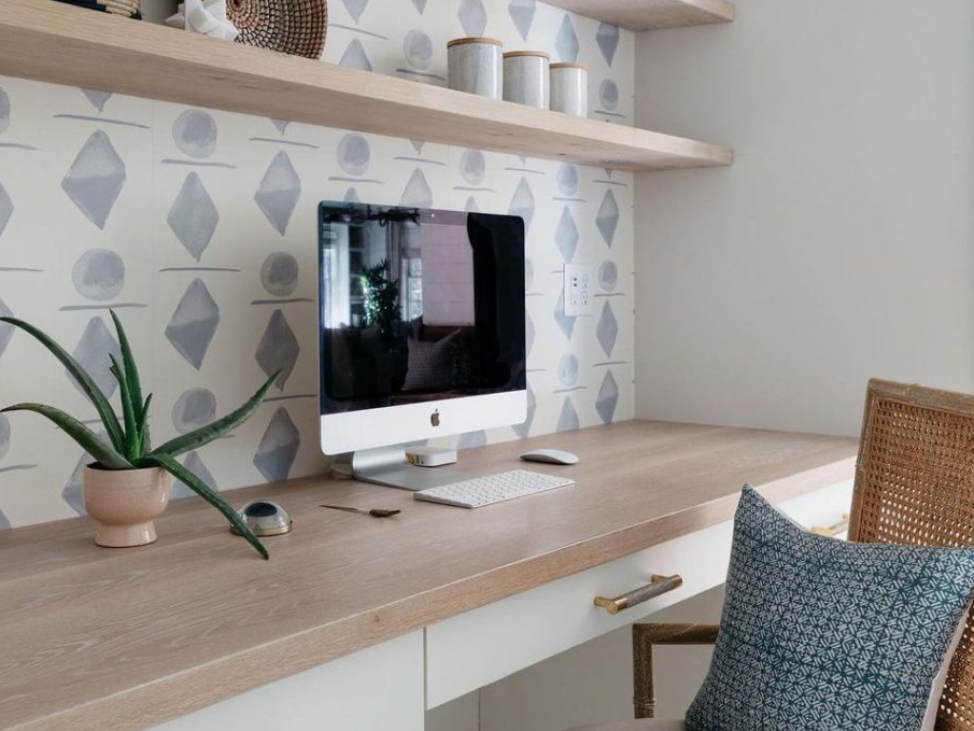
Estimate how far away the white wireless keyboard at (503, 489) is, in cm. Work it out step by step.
Edge pixels: (414, 495), (572, 481)
Actual size ≈ 25.4 cm
Size in the image = √((572 − 414)² + (495 − 481)²) = 159 px
Focal length ≈ 1050 px
Distance = focal length × actual size / size in the image = 1050 × 25.4 / 159 = 167.7 cm
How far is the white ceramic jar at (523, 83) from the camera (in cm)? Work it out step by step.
Edge pixels: (527, 50), (527, 106)
Actual size ≈ 10.9 cm
Size in the image = 106 − 50 = 56 px
Distance = focal length × actual size / size in the image = 1050 × 10.9 / 56 = 204.4 cm
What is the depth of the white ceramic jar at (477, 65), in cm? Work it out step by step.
Edge pixels: (474, 37), (474, 95)
Actual size ≈ 10.6 cm
Size in the image = 95 − 37 = 58 px
Distance = focal length × actual size / size in the image = 1050 × 10.6 / 58 = 191.9 cm
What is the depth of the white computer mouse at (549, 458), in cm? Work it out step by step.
Edge pixels: (520, 455), (578, 461)
Actual size ≈ 11.1 cm
Size in the image = √((578 − 520)² + (461 − 455)²) = 58 px
Distance = focal length × actual size / size in the image = 1050 × 11.1 / 58 = 200.9 cm
